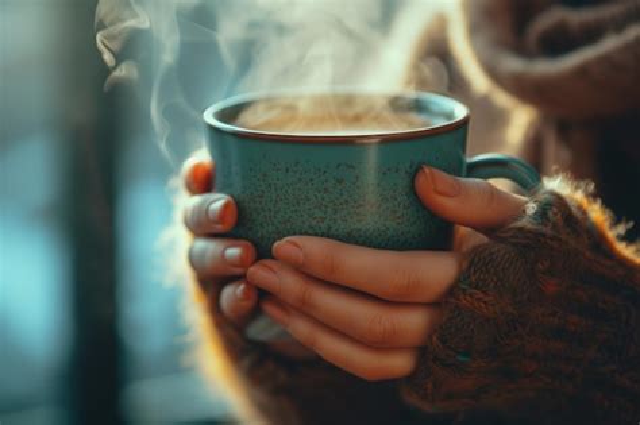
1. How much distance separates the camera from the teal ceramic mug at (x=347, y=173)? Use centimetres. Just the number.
40.3
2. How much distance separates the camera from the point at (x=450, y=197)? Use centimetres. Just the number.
41.9
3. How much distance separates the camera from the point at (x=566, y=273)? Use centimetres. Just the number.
44.7
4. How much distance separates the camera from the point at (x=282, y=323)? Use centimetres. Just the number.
44.4
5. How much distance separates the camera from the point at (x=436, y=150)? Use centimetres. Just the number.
41.5
